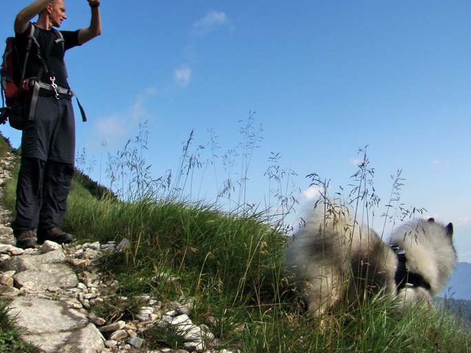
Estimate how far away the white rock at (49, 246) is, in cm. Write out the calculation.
Opposite edges: (39, 250), (60, 245)
Physical span ≈ 24.1 cm
Span in the image = √((60 − 39)² + (250 − 245)²) = 22 px
Focal length ≈ 400 px
Distance from the camera = focal length × physical span ÷ span in the image = 400 × 24.1 ÷ 22 = 438.2 cm
